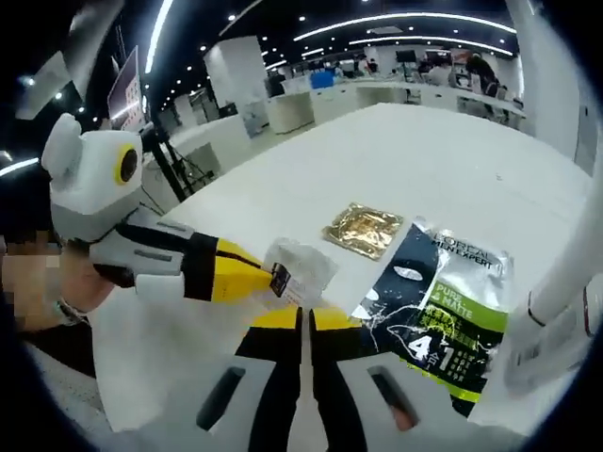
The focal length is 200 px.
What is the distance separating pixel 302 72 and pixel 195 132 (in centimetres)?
457.2

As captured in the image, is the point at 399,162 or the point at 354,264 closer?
the point at 354,264

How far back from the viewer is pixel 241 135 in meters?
1.800

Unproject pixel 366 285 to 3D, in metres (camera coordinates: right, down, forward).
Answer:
(0.052, 0.053, 0.155)

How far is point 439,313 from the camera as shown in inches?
4.34

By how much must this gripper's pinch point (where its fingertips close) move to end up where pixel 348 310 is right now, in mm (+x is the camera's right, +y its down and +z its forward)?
(22, 14, 15)

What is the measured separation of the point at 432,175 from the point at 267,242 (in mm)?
257

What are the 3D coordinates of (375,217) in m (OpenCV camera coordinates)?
(0.078, -0.005, 0.213)

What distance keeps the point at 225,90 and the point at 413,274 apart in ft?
16.708

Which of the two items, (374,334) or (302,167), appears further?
(302,167)

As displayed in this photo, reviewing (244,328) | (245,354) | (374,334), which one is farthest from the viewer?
(244,328)

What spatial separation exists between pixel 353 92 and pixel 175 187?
2334 mm

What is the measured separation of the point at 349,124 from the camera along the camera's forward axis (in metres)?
0.531

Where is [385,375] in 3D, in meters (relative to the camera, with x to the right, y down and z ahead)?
(0.027, 0.052, 0.048)

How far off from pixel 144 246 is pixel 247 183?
0.859 feet

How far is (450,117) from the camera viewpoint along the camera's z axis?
518 millimetres

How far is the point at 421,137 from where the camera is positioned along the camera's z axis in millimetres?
379

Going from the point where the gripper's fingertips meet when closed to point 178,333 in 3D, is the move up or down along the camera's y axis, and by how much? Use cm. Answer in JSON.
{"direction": "down", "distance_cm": 5.4}

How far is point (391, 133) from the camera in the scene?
1.370 feet

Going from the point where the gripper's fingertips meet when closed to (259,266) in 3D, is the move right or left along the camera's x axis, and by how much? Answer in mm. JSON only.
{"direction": "left", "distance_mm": 47}

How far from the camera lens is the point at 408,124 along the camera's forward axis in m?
0.461

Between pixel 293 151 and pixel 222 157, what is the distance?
1.599 metres

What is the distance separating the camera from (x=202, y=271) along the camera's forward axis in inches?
4.58

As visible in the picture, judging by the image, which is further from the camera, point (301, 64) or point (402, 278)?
point (301, 64)

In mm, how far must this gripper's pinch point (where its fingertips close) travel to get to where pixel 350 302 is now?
32

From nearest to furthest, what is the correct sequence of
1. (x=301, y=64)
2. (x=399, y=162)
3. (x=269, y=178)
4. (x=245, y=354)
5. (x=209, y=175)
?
(x=245, y=354) → (x=399, y=162) → (x=269, y=178) → (x=209, y=175) → (x=301, y=64)

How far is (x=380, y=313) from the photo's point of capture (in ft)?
0.419
